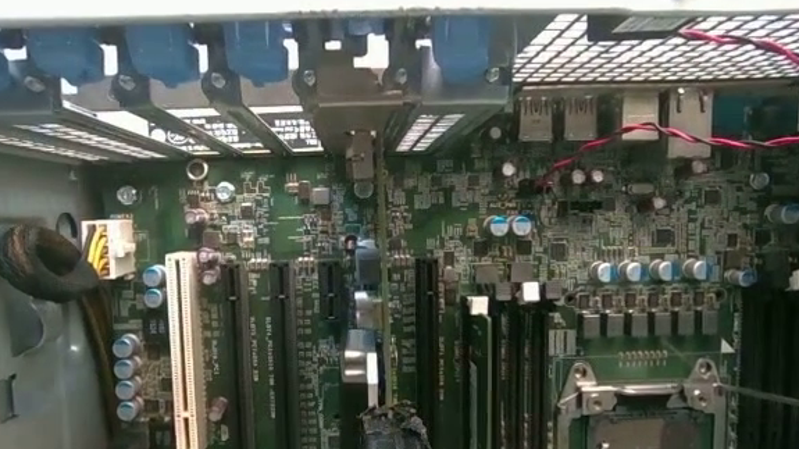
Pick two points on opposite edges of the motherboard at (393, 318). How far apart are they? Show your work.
Actual size: about 27.4 cm
Edges: (115, 305), (739, 335)
Size in the image = sqrt((739 - 115)^2 + (335 - 305)^2) = 625 px
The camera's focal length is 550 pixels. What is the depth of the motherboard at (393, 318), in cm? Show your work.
Depth = focal length * actual size / size in the image = 550 * 27.4 / 625 = 24.1 cm
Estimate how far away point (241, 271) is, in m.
0.229
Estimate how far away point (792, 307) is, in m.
0.237
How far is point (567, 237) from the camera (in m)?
0.235
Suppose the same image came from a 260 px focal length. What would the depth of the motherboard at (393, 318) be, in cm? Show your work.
Depth = focal length * actual size / size in the image = 260 * 27.4 / 625 = 11.4 cm
